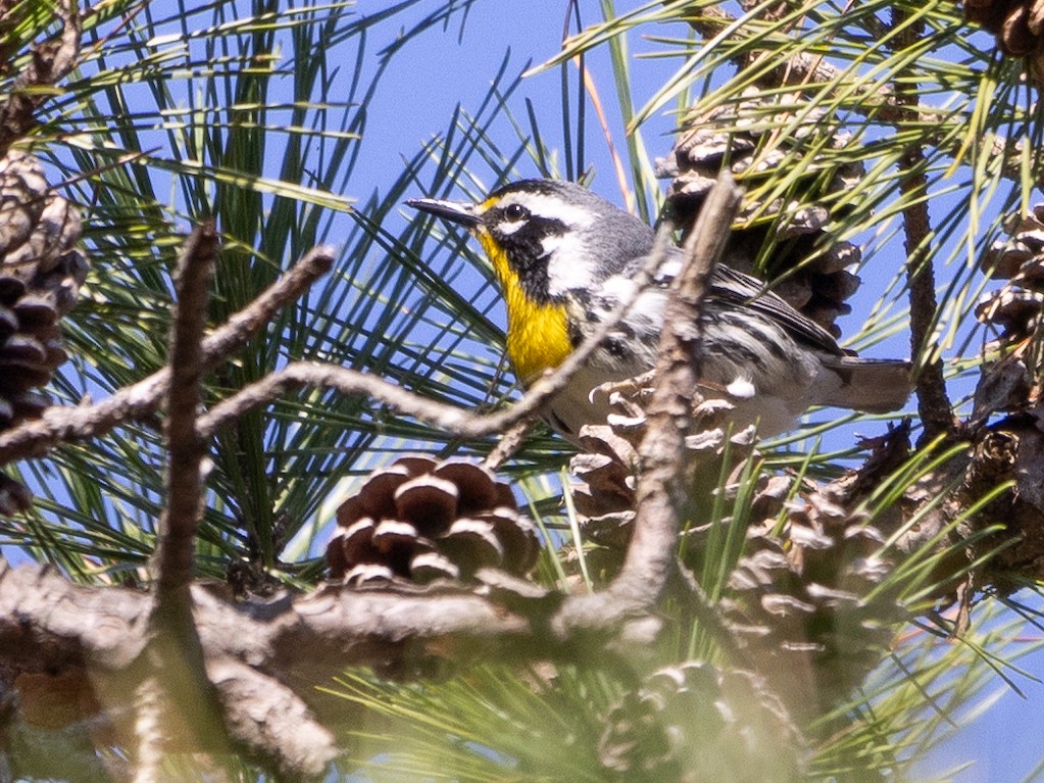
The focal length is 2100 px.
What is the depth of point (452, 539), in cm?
36.9
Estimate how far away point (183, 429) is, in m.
0.30
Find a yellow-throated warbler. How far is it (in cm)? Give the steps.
Location: (595, 276)
Opposite edges: (408, 202), (896, 408)
Size in the image = sqrt((896 - 408)^2 + (408 - 202)^2) = 530 px
Actual size ≈ 14.5 cm
Depth = focal length * actual size / size in the image = 2100 * 14.5 / 530 = 57.5 cm
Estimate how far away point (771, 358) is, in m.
0.57
